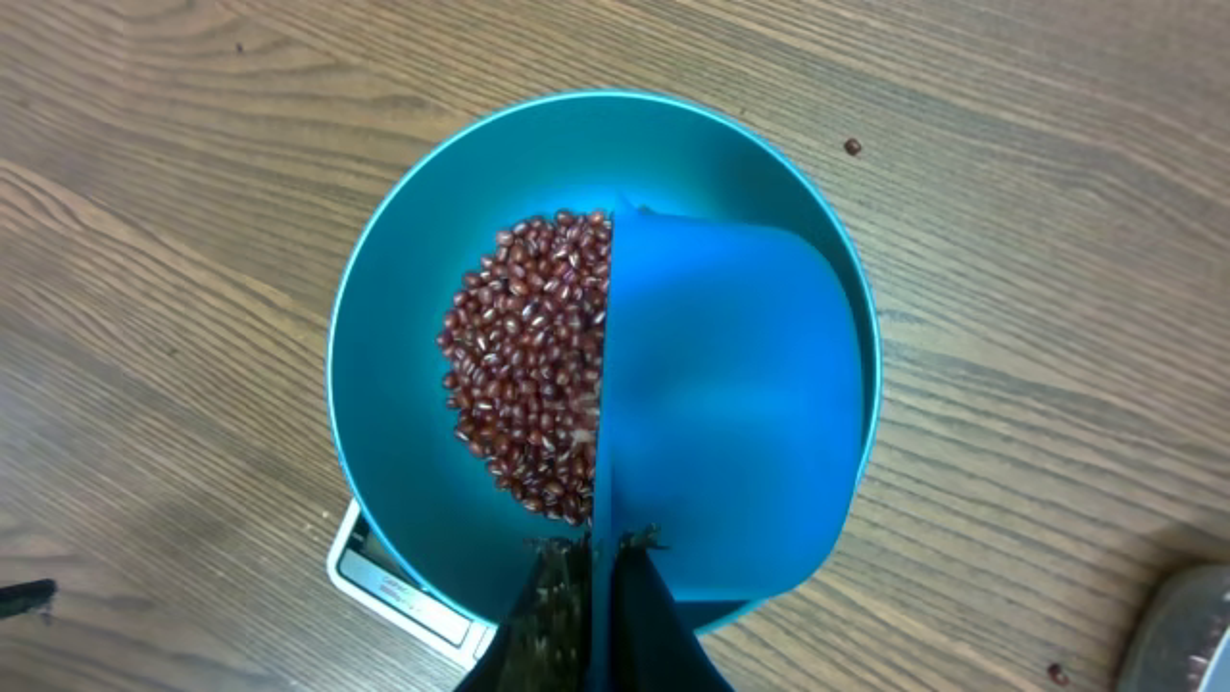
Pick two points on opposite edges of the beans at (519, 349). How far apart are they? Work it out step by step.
Actual size ~ 10.2 cm
Edge pixels: (509, 491), (529, 219)
Size in the image = sqrt((529 - 509)**2 + (491 - 219)**2) = 273 px
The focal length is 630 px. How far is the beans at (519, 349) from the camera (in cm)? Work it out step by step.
Depth = focal length * actual size / size in the image = 630 * 10.2 / 273 = 23.5 cm
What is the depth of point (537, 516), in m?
0.225
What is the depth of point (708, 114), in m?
0.182
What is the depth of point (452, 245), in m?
0.229
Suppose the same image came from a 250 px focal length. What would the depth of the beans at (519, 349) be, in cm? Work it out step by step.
Depth = focal length * actual size / size in the image = 250 * 10.2 / 273 = 9.3 cm
